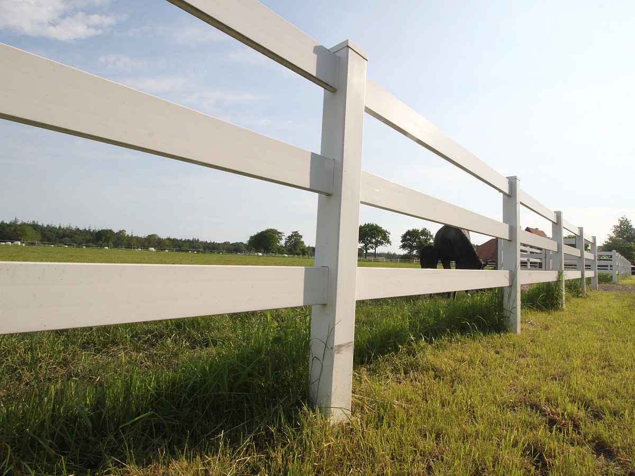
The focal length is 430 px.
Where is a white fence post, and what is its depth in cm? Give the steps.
Position in the image: (339, 237)
Endpoints: (329, 417), (350, 44)
Size in the image = √((350 - 329)² + (417 - 44)²) = 374 px
Real size ≈ 137.0 cm
Distance from the camera = focal length · real size / size in the image = 430 · 137.0 / 374 = 157.5 cm
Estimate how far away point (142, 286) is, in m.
1.308
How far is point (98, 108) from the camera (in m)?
1.262
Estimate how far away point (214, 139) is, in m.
1.385
